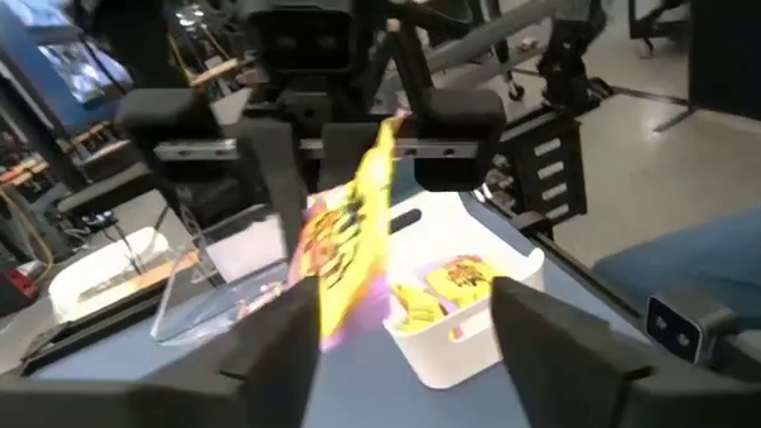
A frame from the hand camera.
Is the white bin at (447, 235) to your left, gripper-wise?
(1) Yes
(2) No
(2)

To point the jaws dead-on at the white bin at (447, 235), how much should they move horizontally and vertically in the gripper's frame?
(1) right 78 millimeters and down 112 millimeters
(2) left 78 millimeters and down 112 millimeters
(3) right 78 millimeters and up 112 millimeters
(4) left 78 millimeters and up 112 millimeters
(1)

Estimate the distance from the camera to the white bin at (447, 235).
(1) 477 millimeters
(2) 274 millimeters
(1)

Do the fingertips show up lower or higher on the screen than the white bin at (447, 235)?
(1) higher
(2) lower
(2)

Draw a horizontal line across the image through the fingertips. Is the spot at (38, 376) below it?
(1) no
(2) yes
(2)

